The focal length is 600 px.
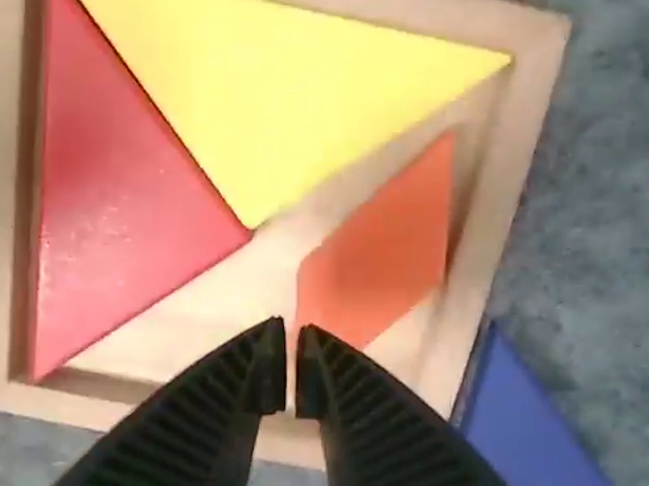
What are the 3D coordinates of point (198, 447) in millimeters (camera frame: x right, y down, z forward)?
(-19, 31, 91)

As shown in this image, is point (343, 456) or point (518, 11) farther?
point (518, 11)

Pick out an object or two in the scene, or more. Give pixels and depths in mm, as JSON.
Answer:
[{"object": "red triangle", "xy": [116, 211], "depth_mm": 144}, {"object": "orange parallelogram", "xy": [381, 247], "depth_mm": 144}, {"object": "dark blue triangle", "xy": [526, 436], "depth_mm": 155}, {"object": "yellow triangle", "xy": [270, 102], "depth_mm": 133}]

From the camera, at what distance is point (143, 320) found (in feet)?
0.515

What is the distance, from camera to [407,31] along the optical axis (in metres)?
0.126

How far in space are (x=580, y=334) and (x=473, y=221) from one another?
4.7 cm

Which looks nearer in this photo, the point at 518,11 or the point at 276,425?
the point at 518,11

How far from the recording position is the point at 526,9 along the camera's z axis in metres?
0.124

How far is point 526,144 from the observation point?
0.132 metres

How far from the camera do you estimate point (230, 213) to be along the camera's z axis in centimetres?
14.2

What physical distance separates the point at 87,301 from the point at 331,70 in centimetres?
8.3

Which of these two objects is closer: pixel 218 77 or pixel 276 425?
pixel 218 77

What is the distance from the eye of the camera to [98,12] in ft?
0.421

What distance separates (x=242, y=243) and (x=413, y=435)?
0.066m

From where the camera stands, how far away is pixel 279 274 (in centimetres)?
15.1

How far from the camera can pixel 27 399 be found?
0.157m

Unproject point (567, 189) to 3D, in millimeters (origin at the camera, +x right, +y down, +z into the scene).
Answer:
(59, -13, 146)
